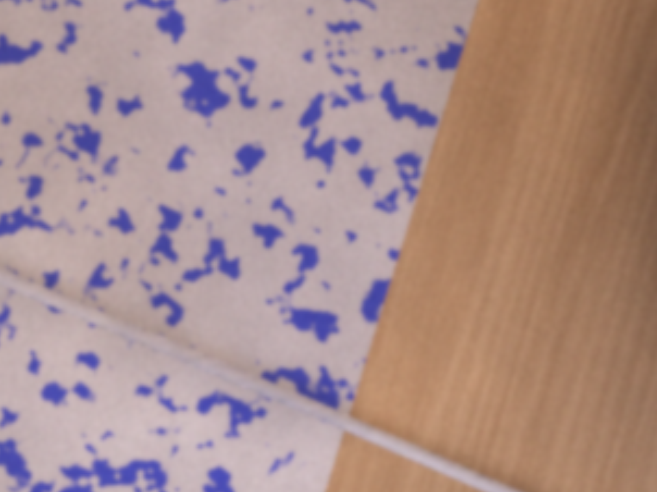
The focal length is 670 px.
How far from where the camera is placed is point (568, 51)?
14.9 centimetres

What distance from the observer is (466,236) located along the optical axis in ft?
0.474

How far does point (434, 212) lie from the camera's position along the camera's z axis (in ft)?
0.470

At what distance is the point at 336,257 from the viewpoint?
0.460 feet

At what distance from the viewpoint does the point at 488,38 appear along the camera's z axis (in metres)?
0.146

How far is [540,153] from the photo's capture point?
14.7 centimetres
